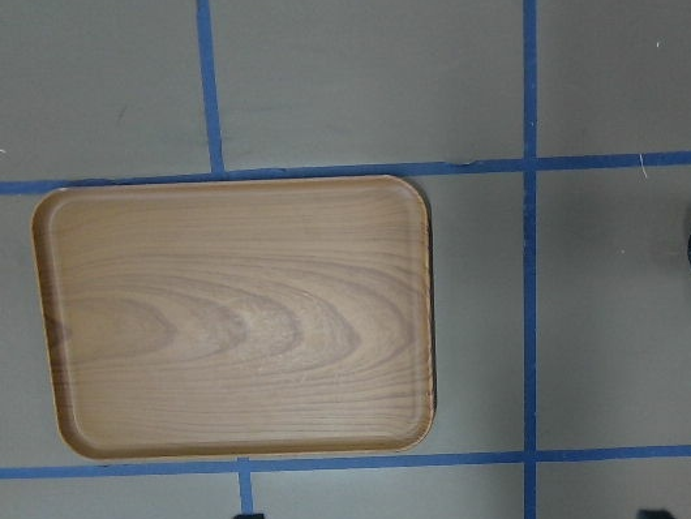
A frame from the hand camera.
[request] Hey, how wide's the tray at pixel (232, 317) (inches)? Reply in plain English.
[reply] The real width of the tray at pixel (232, 317) is roughly 12.3 inches.
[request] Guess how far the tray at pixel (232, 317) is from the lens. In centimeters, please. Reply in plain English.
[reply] The camera sees the tray at pixel (232, 317) at a depth of 49.0 centimeters.
